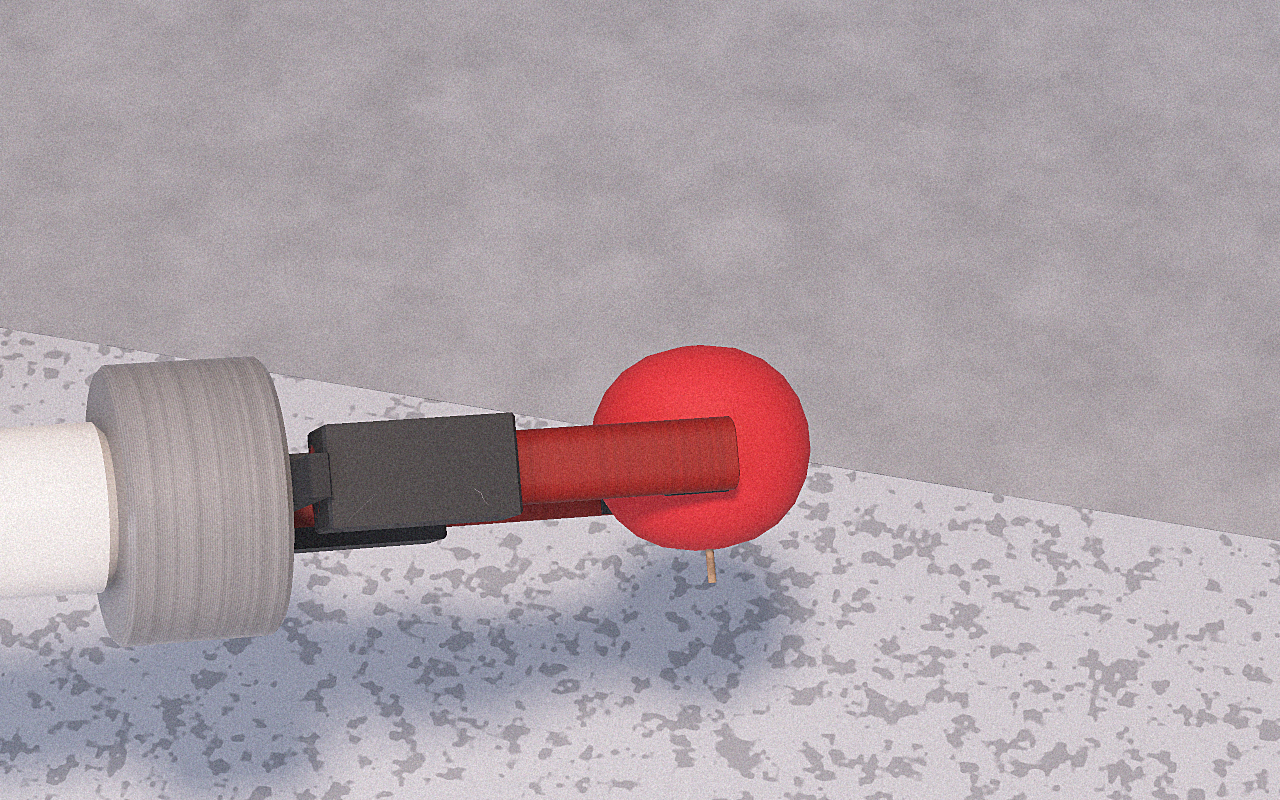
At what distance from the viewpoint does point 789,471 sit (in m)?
1.128

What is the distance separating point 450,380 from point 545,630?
3.124 ft

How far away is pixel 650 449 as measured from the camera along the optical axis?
1094 millimetres

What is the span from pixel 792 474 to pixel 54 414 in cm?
45.3

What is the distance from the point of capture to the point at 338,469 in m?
1.057

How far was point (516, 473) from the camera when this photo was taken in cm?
107.1

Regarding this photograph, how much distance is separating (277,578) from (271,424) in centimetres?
4.4

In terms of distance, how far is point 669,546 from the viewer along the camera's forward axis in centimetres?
114.0

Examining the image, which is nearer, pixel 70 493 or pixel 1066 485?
pixel 70 493

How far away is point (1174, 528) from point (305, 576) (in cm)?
33.1

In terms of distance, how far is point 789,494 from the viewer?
1133 millimetres

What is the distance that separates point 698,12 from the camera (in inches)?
101.78

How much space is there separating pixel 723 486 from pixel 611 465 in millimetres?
35

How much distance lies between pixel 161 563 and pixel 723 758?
0.364m

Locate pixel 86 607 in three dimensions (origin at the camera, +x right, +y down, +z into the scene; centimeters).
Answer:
(-20.8, 7.8, 142.5)

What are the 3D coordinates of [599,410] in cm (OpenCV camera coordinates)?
(-1.2, 0.3, 114.1)

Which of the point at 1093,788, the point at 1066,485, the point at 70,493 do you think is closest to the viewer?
the point at 70,493

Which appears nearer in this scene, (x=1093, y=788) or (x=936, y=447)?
(x=1093, y=788)

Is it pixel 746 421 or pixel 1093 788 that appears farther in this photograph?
pixel 1093 788

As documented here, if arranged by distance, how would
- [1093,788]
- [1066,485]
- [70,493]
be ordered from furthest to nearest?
1. [1066,485]
2. [1093,788]
3. [70,493]

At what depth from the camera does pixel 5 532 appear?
1.063 m

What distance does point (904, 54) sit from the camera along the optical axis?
2.556m

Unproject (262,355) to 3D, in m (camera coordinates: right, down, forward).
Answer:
(-0.236, -0.028, 2.375)
